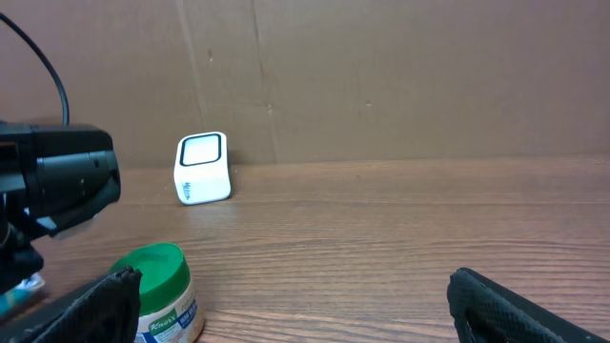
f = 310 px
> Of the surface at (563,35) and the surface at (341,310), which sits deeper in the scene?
The surface at (563,35)
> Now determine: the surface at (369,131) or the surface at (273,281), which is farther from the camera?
The surface at (369,131)
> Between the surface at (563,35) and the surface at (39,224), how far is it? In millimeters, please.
About 704 millimeters
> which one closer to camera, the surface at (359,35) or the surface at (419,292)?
The surface at (419,292)
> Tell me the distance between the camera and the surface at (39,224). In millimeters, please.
About 222 millimeters
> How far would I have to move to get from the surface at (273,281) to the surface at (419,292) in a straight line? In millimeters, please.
About 158 millimeters
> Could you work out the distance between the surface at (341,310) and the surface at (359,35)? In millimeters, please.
About 438 millimeters
